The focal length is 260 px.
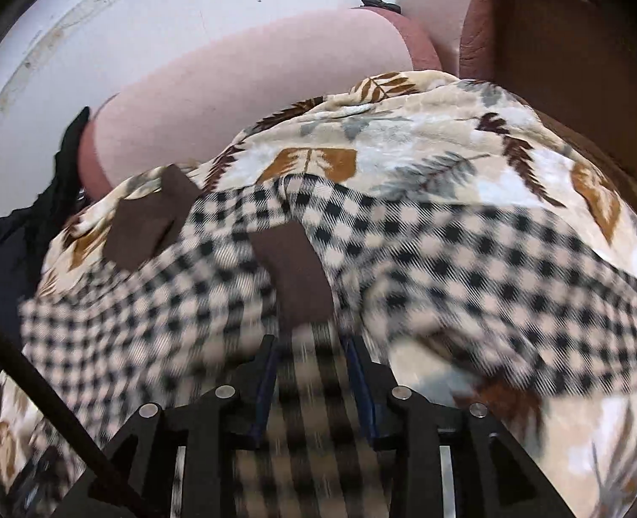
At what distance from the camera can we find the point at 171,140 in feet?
1.252

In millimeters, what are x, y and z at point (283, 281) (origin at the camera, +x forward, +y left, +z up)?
(177, 24, -15)

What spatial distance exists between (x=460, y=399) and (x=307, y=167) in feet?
0.920

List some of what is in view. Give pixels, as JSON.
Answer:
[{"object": "brown armrest", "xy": [550, 68]}]

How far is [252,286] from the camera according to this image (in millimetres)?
182

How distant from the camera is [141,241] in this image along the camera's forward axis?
263 millimetres

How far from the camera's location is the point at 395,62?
37.8 centimetres

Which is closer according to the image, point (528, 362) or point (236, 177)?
point (528, 362)

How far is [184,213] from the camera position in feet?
0.885

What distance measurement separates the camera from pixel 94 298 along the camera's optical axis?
236mm

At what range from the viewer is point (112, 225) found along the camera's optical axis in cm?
28.8

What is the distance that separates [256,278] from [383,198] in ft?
0.456

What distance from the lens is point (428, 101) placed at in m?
0.352

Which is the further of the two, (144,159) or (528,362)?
(144,159)

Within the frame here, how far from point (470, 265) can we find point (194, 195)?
0.289 m

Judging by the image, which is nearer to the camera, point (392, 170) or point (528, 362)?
point (528, 362)

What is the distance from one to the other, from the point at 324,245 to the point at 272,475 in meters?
0.165

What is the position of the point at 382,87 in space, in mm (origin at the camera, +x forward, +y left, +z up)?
(374, -112, 302)
